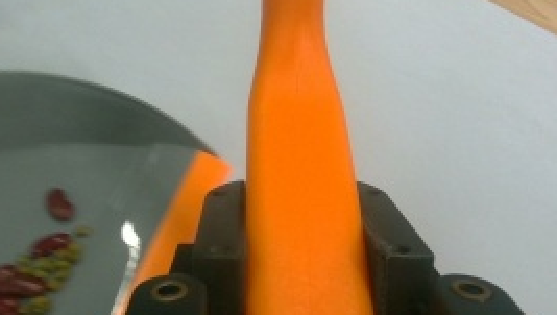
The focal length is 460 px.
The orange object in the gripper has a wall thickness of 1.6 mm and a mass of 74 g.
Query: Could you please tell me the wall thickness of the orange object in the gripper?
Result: 1.6 mm
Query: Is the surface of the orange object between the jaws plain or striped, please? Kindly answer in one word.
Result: Plain
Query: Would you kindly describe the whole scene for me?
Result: A dark gripper holds a bright orange object in the middle of the view, above a pale surface. To the left is a round grey dish or pan with some dark red beans and small green beans or seeds in it. A flat orange-edged piece is also visible beside the gripper, over the edge of the dish.
Query: Compared with the point located at (301, 288), is pixel (30, 105) farther from the camera?
Result: yep
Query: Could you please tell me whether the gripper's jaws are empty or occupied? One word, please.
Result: Occupied
Query: What's the camera depth reading for pixel (480, 140)? Reply in plain English.
Result: The distance from the camera to pixel (480, 140) is 23.9 cm.
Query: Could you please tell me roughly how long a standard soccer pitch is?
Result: About 105 metres
